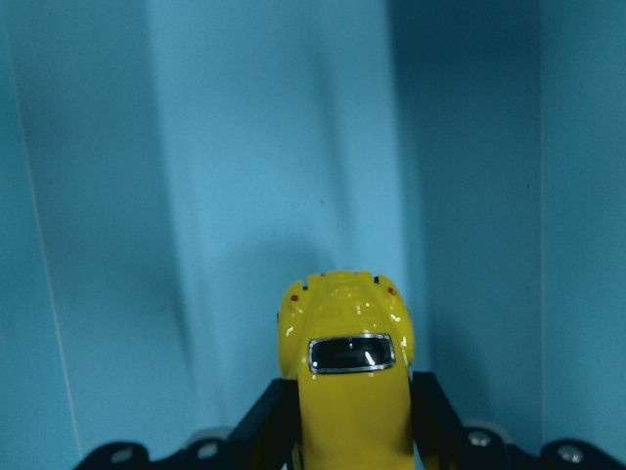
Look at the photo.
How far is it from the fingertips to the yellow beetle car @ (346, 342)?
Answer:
0.030 metres
